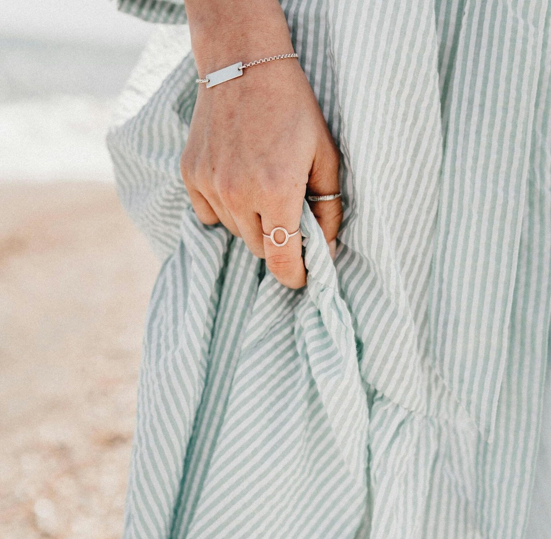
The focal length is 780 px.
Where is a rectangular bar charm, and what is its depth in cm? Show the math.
Pixel: (224, 74)
Opposite edges: (206, 82), (242, 64)
Span in the image = √((242 - 206)² + (82 - 64)²) = 40 px
True span ≈ 2.1 cm
Depth = focal length × true span / span in the image = 780 × 2.1 / 40 = 41.0 cm
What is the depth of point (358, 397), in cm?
42.2
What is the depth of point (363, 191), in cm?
40.5
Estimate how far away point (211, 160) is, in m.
0.41
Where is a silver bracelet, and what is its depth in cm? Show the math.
Pixel: (237, 70)
Opposite edges: (196, 82), (295, 52)
Span in the image = √((295 - 196)² + (82 - 52)²) = 103 px
True span ≈ 5.5 cm
Depth = focal length × true span / span in the image = 780 × 5.5 / 103 = 41.7 cm
